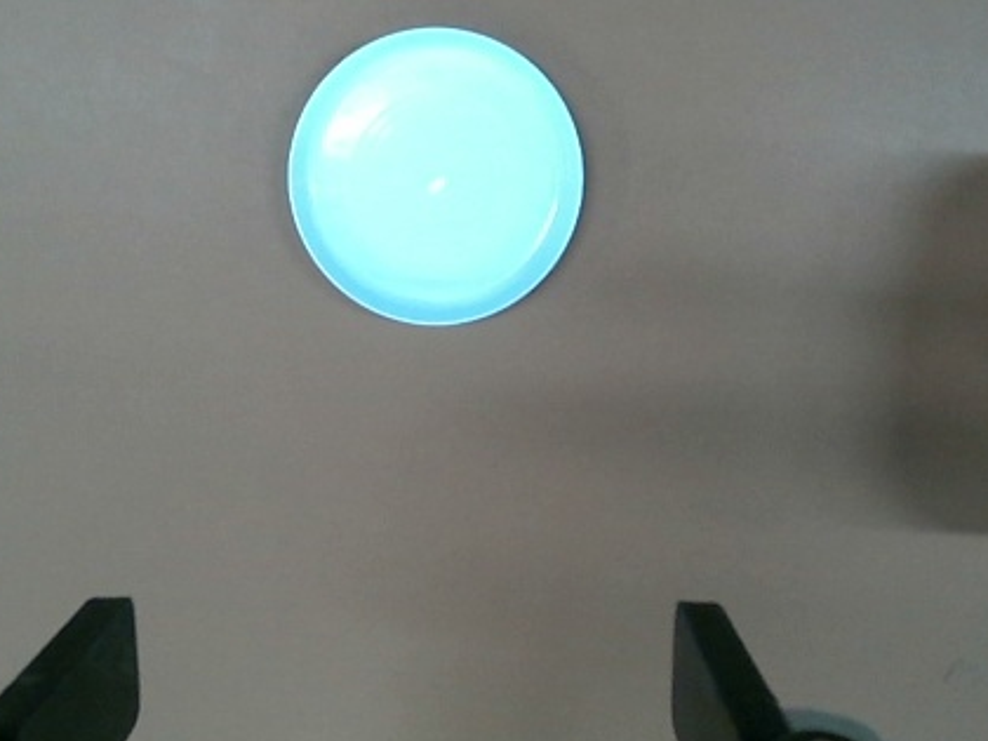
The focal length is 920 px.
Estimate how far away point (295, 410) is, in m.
0.616
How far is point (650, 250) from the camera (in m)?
0.599
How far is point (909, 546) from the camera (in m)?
0.629
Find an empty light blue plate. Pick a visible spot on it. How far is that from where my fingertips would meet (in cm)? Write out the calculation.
Where the fingertips would meet: pixel (404, 653), depth ≈ 16.4 cm
Empty light blue plate: pixel (434, 172), depth ≈ 58.7 cm
Forward = object depth − fingertip depth = 58.7 − 16.4 = 42.3 cm
Right of the fingertips ≈ -0.7 cm
Down from the fingertips ≈ -15.0 cm
Total distance = √(forward² + right² + down²) = √(42.3² + (-0.7)² + (-15.0)²) = 44.9 cm
